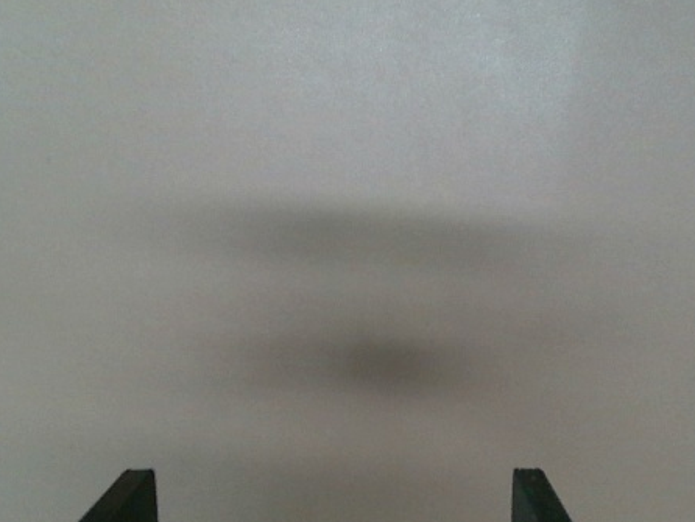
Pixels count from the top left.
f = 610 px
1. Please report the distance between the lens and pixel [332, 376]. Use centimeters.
40.4 cm.
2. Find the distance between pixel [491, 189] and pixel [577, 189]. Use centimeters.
5.2 cm.
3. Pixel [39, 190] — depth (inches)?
15.6 in.
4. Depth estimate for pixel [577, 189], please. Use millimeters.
364 mm.
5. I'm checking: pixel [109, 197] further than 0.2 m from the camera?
Yes.
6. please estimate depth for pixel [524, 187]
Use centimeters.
36.6 cm.
